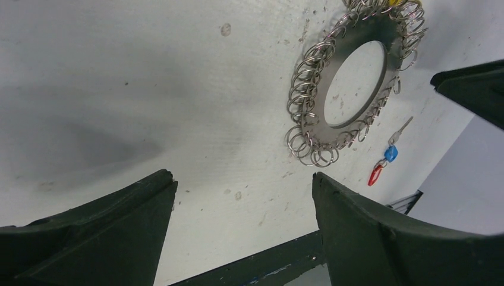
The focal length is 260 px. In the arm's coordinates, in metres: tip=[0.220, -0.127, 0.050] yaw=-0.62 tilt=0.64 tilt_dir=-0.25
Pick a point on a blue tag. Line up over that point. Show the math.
Blue tag: at (391, 153)
Spot straight below the gripper: (207, 138)
Gap right in the picture ≈ 0.299 m
Gap up in the picture ≈ -0.152 m
Picture right, in the arm's axes = (cos(yaw), sin(yaw)) = (cos(-0.62), sin(-0.62)) = (0.814, -0.581)
Picture up, in the arm's axes = (-sin(yaw), cos(yaw)) = (0.581, 0.814)
Move = gap right * picture right + gap up * picture up = 0.299 * (0.814, -0.581) + (-0.152) * (0.581, 0.814) = (0.155, -0.297) m
Target = tip + move = (0.220, -0.127) + (0.155, -0.297) = (0.375, -0.424) m
Length of the move = sqrt(0.155^2 + (-0.297)^2) = 0.335 m
Lined up before the move (within 0.02 m)? 0.335 >= 0.02, so no
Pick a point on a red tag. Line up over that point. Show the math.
Red tag: at (375, 175)
Spot straight below the gripper: (207, 138)
Gap right in the picture ≈ 0.287 m
Gap up in the picture ≈ -0.198 m
Picture right, in the arm's axes = (cos(yaw), sin(yaw)) = (cos(-0.62), sin(-0.62)) = (0.814, -0.581)
Picture up, in the arm's axes = (-sin(yaw), cos(yaw)) = (0.581, 0.814)
Move = gap right * picture right + gap up * picture up = 0.287 * (0.814, -0.581) + (-0.198) * (0.581, 0.814) = (0.119, -0.328) m
Target = tip + move = (0.220, -0.127) + (0.119, -0.328) = (0.339, -0.455) m
Length of the move = sqrt(0.119^2 + (-0.328)^2) = 0.349 m
Lined up before the move (within 0.02 m)? 0.349 >= 0.02, so no
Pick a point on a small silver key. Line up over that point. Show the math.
Small silver key: at (394, 138)
Spot straight below the gripper: (207, 138)
Gap right in the picture ≈ 0.296 m
Gap up in the picture ≈ -0.124 m
Picture right, in the arm's axes = (cos(yaw), sin(yaw)) = (cos(-0.62), sin(-0.62)) = (0.814, -0.581)
Picture up, in the arm's axes = (-sin(yaw), cos(yaw)) = (0.581, 0.814)
Move = gap right * picture right + gap up * picture up = 0.296 * (0.814, -0.581) + (-0.124) * (0.581, 0.814) = (0.169, -0.273) m
Target = tip + move = (0.220, -0.127) + (0.169, -0.273) = (0.389, -0.400) m
Length of the move = sqrt(0.169^2 + (-0.273)^2) = 0.321 m
Lined up before the move (within 0.02 m)? 0.321 >= 0.02, so no
